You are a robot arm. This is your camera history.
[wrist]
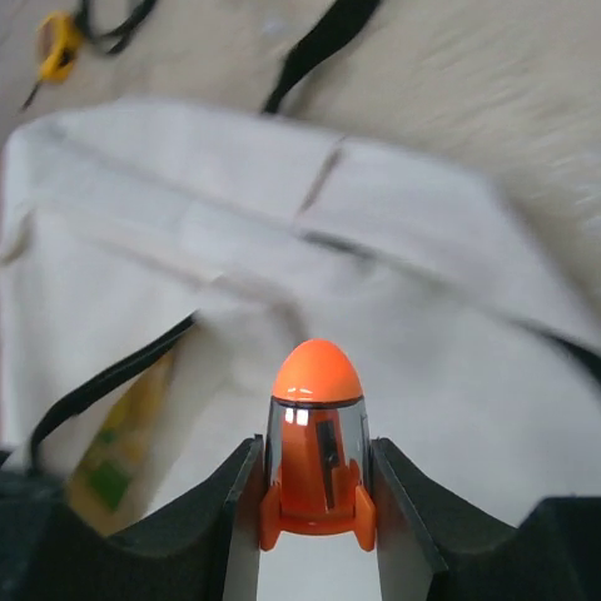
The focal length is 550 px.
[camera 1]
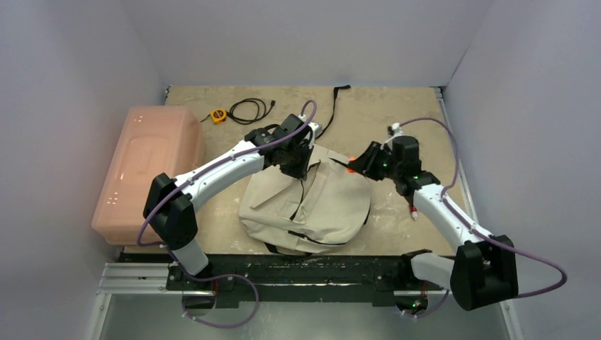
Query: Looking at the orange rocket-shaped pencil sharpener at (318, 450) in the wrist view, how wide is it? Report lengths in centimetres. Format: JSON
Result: {"result_cm": 2.4}
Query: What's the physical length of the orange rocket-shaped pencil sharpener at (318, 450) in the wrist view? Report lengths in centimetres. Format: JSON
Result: {"result_cm": 4.3}
